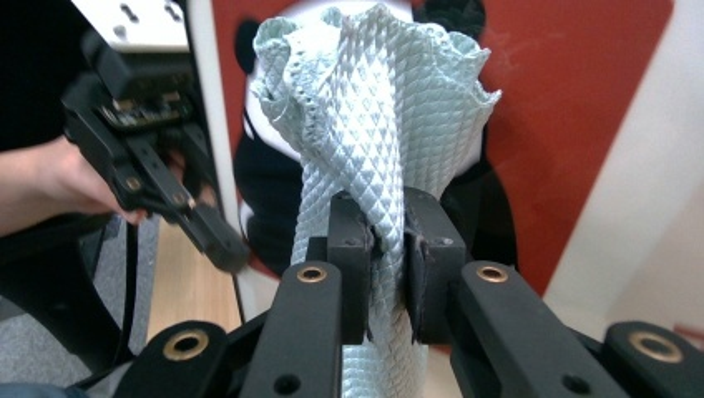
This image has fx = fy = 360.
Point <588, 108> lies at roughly 9 cm from the camera.
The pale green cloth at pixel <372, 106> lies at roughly 8 cm from the camera.
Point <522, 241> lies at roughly 11 cm from the camera.
